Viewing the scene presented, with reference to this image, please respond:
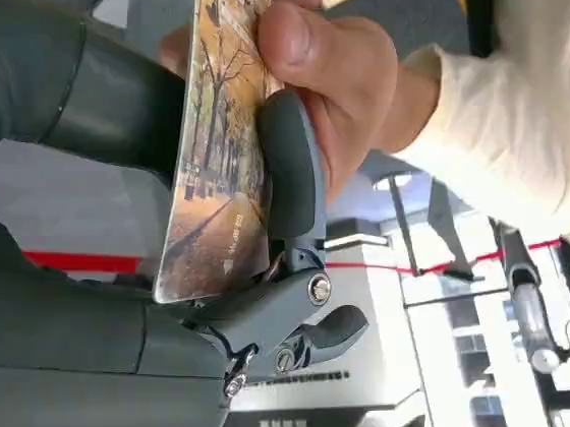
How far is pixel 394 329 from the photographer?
5418mm

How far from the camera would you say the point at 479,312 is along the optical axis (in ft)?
17.739

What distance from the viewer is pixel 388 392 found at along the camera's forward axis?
4994mm

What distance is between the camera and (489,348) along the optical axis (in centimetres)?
527.7

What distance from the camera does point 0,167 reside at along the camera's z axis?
2.431 meters

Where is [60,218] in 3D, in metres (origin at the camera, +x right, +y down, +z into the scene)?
(-1.771, 0.036, 3.420)

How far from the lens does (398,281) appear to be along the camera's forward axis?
5.748 m

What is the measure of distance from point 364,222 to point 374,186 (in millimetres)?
1470

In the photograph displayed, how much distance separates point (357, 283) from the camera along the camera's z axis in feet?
17.657

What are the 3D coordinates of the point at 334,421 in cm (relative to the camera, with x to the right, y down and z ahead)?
(55.5, 235.3, 500.8)

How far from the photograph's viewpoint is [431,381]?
541.9cm

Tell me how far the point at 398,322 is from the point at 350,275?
852 mm

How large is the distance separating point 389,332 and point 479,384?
1.198 m

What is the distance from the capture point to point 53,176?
2.647m

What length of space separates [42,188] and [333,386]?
3.813 metres

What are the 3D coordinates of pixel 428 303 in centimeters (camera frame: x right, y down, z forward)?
(182.0, 114.8, 566.9)
